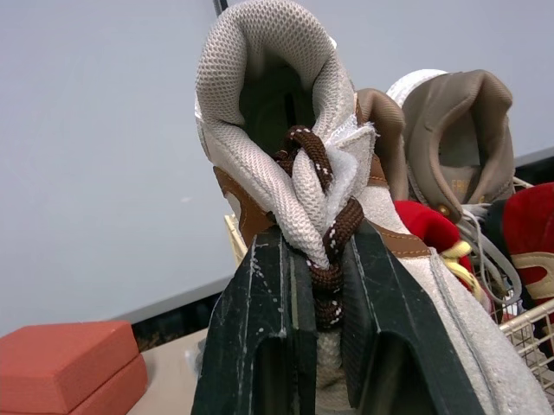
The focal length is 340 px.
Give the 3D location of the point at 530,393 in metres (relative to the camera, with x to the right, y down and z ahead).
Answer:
(0.051, 0.039, 0.070)

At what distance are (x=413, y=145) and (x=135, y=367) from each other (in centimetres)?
39.5

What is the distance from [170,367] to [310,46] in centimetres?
50.1

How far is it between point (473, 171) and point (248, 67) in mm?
245

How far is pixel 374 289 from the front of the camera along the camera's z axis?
2.52 inches

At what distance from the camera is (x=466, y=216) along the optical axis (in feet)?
0.788

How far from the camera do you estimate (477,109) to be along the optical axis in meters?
0.249

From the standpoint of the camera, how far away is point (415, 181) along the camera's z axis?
0.256 metres

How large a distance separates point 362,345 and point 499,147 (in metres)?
0.260

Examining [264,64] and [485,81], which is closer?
[264,64]

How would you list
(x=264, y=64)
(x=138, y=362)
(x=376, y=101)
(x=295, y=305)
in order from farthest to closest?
(x=138, y=362)
(x=376, y=101)
(x=264, y=64)
(x=295, y=305)

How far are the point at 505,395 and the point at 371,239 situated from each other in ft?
0.134

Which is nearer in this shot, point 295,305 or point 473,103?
point 295,305

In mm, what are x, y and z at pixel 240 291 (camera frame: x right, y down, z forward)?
(-8, 17, 65)

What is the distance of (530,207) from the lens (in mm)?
228

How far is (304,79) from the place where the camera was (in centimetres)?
9.2

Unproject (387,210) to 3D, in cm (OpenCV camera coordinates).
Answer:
(3.5, 0.2, 11.4)

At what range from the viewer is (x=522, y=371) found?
0.074m

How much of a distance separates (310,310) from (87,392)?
1.328ft

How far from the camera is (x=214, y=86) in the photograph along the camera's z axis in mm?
83

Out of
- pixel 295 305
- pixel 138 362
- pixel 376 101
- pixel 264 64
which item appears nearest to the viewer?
pixel 295 305

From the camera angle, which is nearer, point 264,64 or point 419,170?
point 264,64

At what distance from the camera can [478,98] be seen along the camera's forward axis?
0.801 ft
